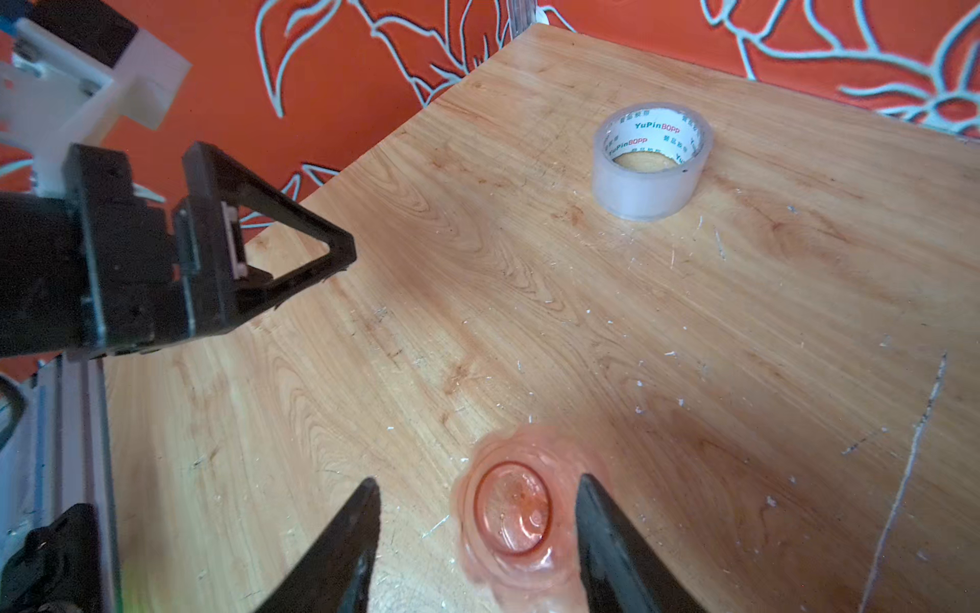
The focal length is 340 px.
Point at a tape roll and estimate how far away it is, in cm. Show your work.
Location: (665, 128)
Opposite edges: (650, 220), (654, 103)
Apparent span = √((654 − 650)² + (220 − 103)²) = 117 px
Physical span ≈ 10.4 cm
Depth = focal length × physical span / apparent span = 340 × 10.4 / 117 = 30.2 cm
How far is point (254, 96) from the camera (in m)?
0.405
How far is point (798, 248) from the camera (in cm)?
26.6
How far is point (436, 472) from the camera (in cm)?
24.9
